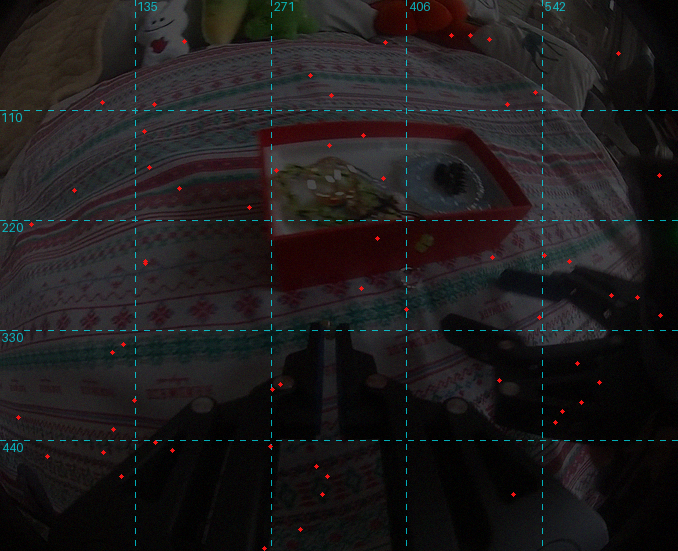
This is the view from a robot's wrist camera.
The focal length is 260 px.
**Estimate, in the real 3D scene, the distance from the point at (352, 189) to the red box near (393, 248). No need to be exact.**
about 4 centimeters

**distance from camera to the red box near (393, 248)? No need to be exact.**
about 15 centimeters

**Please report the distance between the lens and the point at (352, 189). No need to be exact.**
about 15 centimeters

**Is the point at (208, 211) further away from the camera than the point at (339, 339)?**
yes

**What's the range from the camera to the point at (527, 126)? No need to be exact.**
about 30 centimeters

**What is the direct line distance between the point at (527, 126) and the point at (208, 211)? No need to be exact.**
about 49 centimeters

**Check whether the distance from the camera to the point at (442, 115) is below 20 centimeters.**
no

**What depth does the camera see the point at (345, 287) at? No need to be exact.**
about 16 centimeters

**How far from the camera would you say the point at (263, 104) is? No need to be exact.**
about 25 centimeters

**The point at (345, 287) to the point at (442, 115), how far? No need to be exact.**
about 29 centimeters

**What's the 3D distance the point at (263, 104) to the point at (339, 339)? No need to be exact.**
about 27 centimeters

